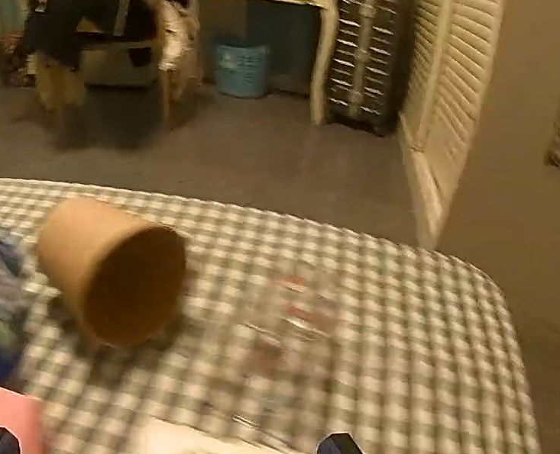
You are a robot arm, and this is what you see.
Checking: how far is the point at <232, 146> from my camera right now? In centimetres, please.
193.9 cm
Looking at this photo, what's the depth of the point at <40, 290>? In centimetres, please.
33.1 cm
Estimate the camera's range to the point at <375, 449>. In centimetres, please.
26.2 cm
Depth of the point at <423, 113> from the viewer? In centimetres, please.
183.2 cm
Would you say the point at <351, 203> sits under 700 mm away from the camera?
No
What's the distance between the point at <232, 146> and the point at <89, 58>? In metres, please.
0.985 m
